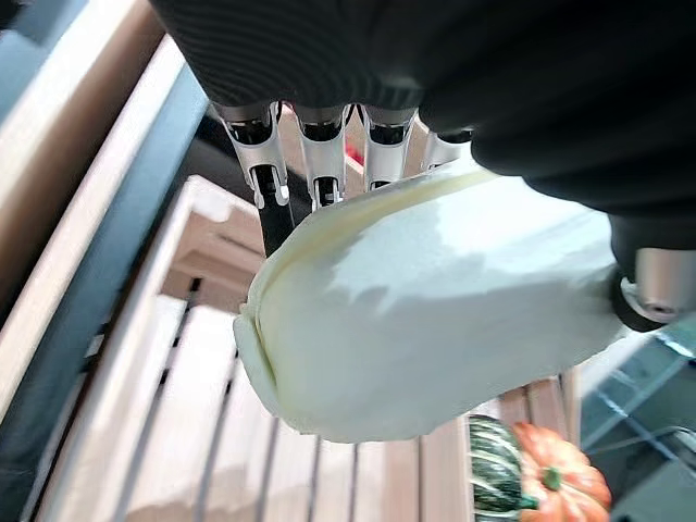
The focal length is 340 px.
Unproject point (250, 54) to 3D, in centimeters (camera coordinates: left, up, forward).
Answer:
(2.1, 4.6, 6.9)

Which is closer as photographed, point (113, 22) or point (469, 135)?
point (469, 135)

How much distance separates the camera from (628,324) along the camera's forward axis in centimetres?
10.3

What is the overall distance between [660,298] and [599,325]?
0.03m

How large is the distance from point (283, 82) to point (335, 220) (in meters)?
0.05

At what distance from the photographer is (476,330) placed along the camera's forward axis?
0.345 ft

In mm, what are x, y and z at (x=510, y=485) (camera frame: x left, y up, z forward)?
(-232, -305, 518)

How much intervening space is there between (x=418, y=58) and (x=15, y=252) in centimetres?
26.6

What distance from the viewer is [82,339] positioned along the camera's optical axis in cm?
24.2

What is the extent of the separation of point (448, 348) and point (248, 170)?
95 mm

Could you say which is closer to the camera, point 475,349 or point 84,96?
point 475,349

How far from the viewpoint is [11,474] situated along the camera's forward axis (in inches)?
8.19

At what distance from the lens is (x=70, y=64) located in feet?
0.69

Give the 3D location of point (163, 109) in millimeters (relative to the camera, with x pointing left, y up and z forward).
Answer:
(159, 144, 283)

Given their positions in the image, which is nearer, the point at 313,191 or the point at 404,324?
the point at 404,324

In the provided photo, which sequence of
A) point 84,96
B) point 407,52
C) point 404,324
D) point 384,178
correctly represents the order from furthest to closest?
point 84,96 > point 384,178 > point 404,324 > point 407,52

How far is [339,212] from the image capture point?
115mm

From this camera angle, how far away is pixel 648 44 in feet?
0.13

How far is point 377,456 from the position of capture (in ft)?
1.93

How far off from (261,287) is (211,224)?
0.25 m

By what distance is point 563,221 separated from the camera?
0.374 ft

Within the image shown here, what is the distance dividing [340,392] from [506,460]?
1.795ft

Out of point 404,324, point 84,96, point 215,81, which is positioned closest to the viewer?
point 215,81
